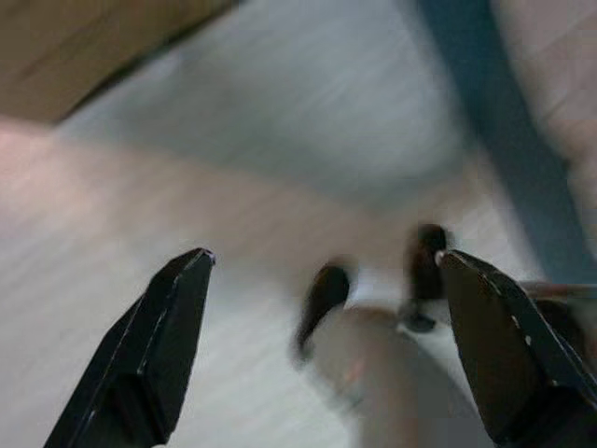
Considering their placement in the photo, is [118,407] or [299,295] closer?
[118,407]

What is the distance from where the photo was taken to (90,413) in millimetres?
62

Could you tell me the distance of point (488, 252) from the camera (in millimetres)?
644

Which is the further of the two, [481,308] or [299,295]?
[299,295]

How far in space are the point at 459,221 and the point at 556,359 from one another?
62.0 centimetres

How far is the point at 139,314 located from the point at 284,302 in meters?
0.58

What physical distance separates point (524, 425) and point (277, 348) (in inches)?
23.73

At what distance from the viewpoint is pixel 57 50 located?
41.4cm

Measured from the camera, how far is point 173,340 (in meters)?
0.08

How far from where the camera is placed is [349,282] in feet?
2.08

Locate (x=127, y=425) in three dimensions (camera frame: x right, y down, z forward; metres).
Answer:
(-0.032, 0.038, 0.070)

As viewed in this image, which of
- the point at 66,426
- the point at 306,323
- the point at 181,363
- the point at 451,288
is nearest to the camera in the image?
the point at 66,426

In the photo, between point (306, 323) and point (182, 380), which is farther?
point (306, 323)

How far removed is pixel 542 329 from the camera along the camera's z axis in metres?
0.08

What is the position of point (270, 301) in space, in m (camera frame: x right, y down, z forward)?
(-0.051, 0.135, 0.646)

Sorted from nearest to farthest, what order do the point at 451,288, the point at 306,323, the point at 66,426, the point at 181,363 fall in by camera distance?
1. the point at 66,426
2. the point at 181,363
3. the point at 451,288
4. the point at 306,323

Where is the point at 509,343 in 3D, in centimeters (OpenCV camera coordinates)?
(4.3, 2.5, 7.8)

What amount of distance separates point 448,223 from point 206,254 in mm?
606

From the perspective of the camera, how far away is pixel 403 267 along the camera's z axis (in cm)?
64.4

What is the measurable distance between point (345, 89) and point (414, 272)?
32.9 cm

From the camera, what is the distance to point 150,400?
2.83 inches

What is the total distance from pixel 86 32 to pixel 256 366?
1.743ft

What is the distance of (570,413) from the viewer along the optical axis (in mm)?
67
